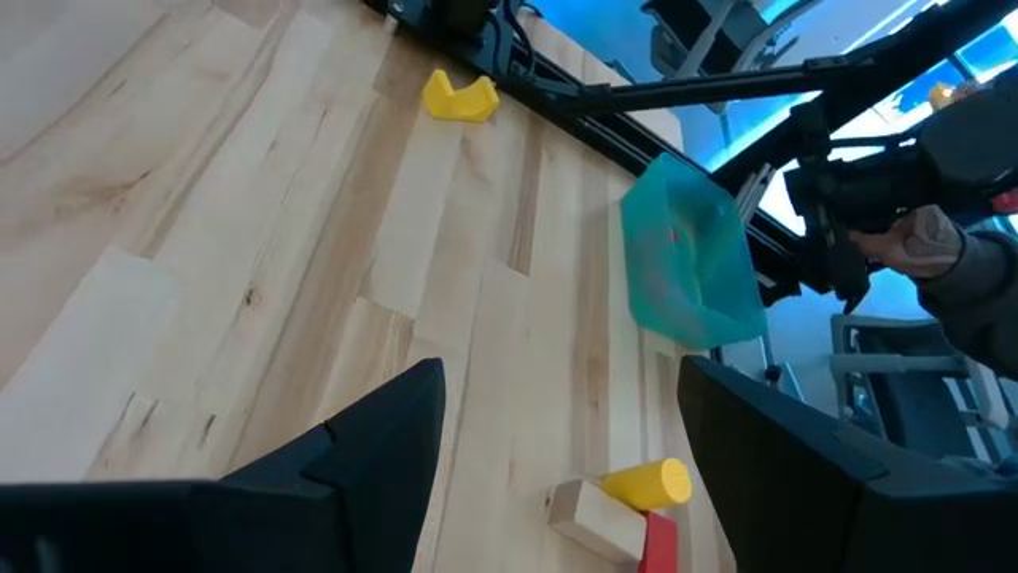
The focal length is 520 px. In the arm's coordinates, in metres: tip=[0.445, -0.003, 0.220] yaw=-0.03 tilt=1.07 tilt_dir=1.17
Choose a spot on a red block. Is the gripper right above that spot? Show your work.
Red block: pixel (659, 524)
Spot straight below the gripper: (295, 534)
Gap right in the image: about 0.235 m
Gap up in the image: about 0.024 m
Image right, in the arm's axes = (cos(yaw), sin(yaw)) = (cos(-0.03), sin(-0.03)) = (1.000, -0.030)
Image up, in the arm's axes = (-sin(yaw), cos(yaw)) = (0.030, 1.000)
Move = gap right * image right + gap up * image up = 0.235 * (1.000, -0.030) + 0.024 * (0.030, 1.000) = (0.236, 0.017) m
Target = tip + move = (0.445, -0.003) + (0.236, 0.017) = (0.681, 0.014) m
Length of the move = sqrt(0.236^2 + 0.017^2) = 0.237 m
Lined up (within 0.02 m)? 0.237 >= 0.02, so no
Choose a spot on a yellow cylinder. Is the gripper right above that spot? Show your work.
Yellow cylinder: pixel (652, 486)
Spot straight below the gripper: (295, 534)
Gap right in the image: about 0.211 m
Gap up in the image: about 0.043 m
Image right, in the arm's axes = (cos(yaw), sin(yaw)) = (cos(-0.03), sin(-0.03)) = (1.000, -0.030)
Image up, in the arm's axes = (-sin(yaw), cos(yaw)) = (0.030, 1.000)
Move = gap right * image right + gap up * image up = 0.211 * (1.000, -0.030) + 0.043 * (0.030, 1.000) = (0.212, 0.037) m
Target = tip + move = (0.445, -0.003) + (0.212, 0.037) = (0.657, 0.034) m
Length of the move = sqrt(0.212^2 + 0.037^2) = 0.215 m
Lined up (within 0.02 m)? 0.215 >= 0.02, so no
